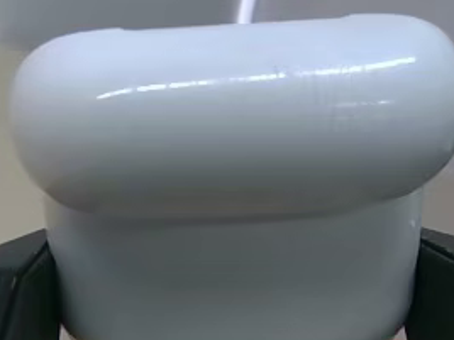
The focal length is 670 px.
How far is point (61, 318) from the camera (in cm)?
9.6
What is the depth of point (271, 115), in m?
0.072
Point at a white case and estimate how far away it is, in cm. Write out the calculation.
Location: (241, 188)
Edge pixels: (45, 210), (420, 188)
Size in the image = sqrt((420 - 45)^2 + (210 - 188)^2) = 376 px
Real size ≈ 4.6 cm
Depth = focal length * real size / size in the image = 670 * 4.6 / 376 = 8.2 cm
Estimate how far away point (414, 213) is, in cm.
8.4
